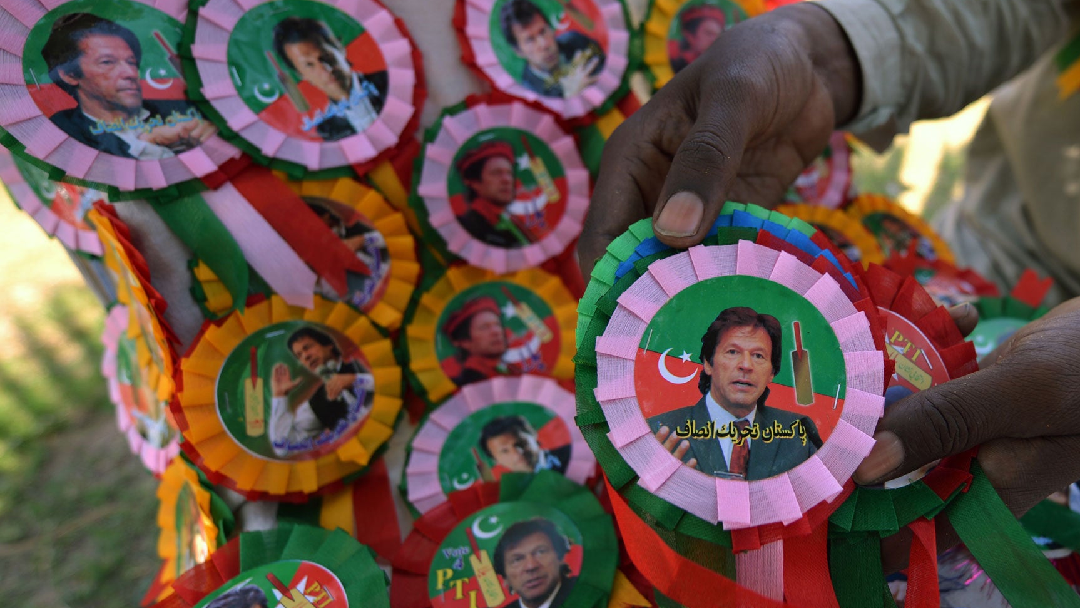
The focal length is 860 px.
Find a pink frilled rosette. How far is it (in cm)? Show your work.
Pixel: (708, 487)
Endpoints: (621, 297), (848, 477)
Apparent size = sqrt((848 - 621)**2 + (477 - 297)**2) = 290 px
True size ~ 10.1 cm
Distance from the camera = focal length * true size / apparent size = 860 * 10.1 / 290 = 30.0 cm
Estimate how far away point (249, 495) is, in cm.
40.8
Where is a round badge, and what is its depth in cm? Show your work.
Pixel: (738, 384)
Endpoints: (626, 291), (848, 476)
Apparent size = sqrt((848 - 626)**2 + (476 - 291)**2) = 289 px
True size ~ 10.1 cm
Distance from the camera = focal length * true size / apparent size = 860 * 10.1 / 289 = 30.1 cm
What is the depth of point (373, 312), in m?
0.45
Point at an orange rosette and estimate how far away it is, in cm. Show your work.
Pixel: (288, 399)
Endpoints: (178, 424), (398, 370)
Apparent size = sqrt((398 - 178)**2 + (424 - 370)**2) = 227 px
True size ~ 11.0 cm
Distance from the camera = focal length * true size / apparent size = 860 * 11.0 / 227 = 41.7 cm
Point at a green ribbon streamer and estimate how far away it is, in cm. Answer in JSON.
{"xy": [1039, 592], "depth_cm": 30.1}
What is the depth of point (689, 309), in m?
0.31
